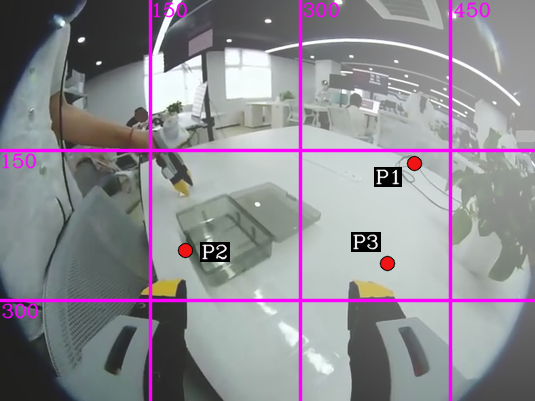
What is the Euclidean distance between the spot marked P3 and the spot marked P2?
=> 371 mm
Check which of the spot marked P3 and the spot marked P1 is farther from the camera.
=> the spot marked P1
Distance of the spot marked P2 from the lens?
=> 294 mm
